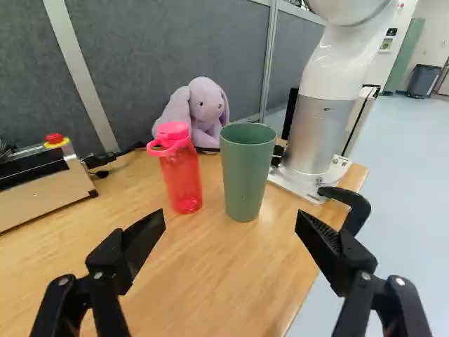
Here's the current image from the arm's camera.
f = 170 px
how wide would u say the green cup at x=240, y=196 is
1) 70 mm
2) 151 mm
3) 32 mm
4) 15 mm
1
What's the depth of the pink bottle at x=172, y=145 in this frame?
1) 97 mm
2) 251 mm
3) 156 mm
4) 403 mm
2
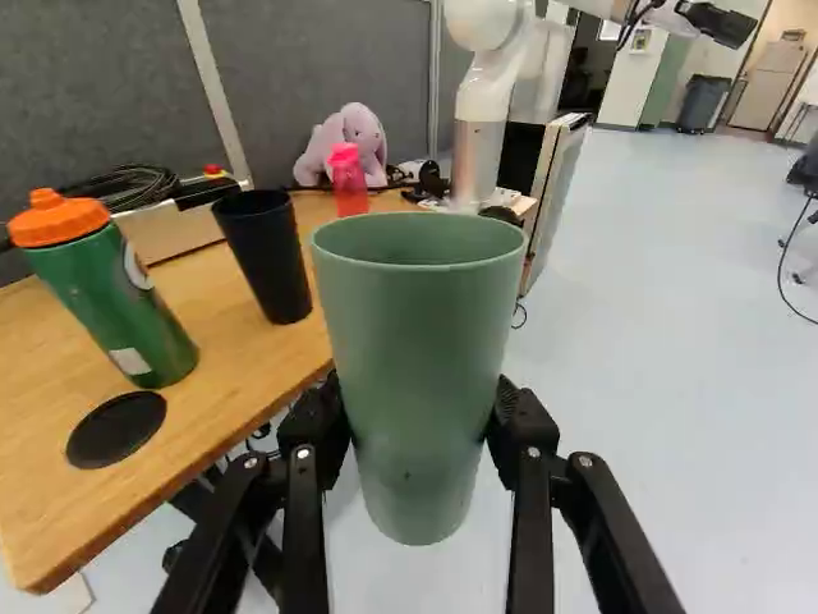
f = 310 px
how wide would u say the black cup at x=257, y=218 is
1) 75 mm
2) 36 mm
1
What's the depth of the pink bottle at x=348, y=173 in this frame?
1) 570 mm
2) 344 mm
1
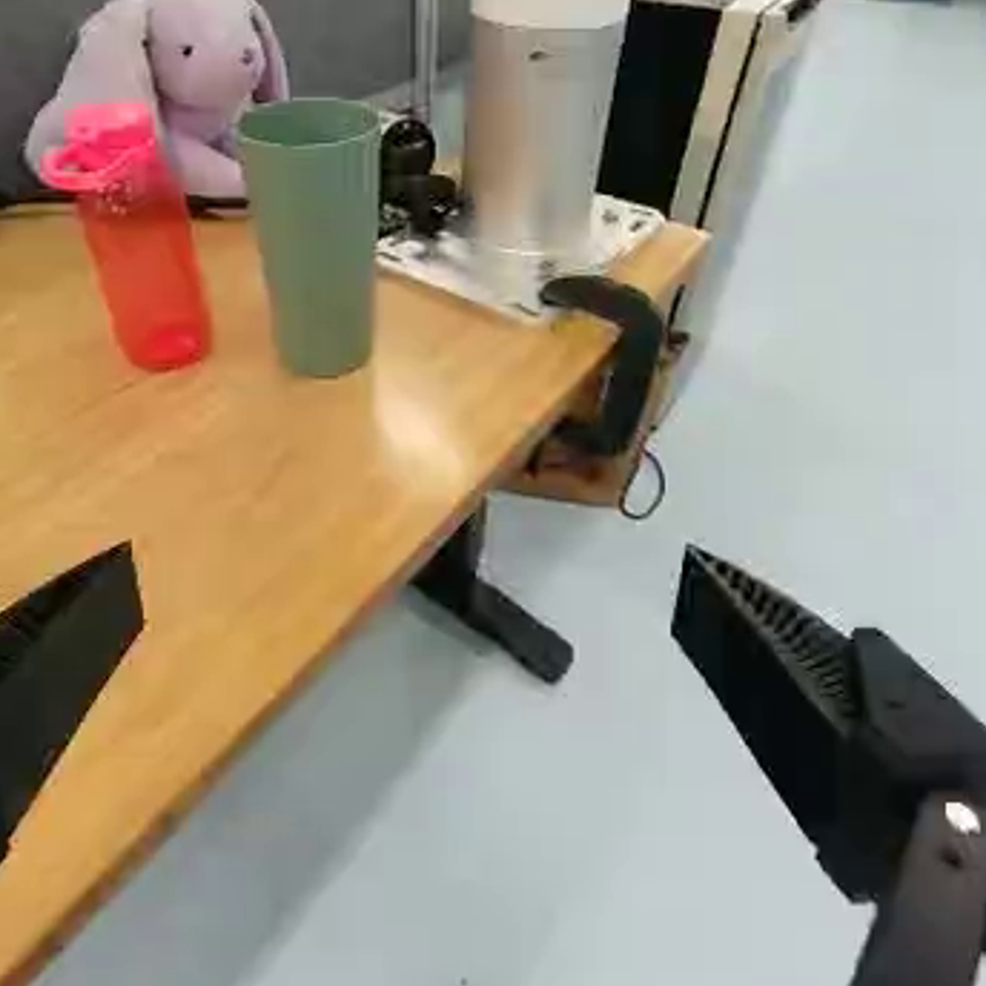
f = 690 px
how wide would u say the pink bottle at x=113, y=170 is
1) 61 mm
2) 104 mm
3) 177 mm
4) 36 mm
1
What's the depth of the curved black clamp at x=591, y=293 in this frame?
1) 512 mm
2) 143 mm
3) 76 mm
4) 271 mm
1
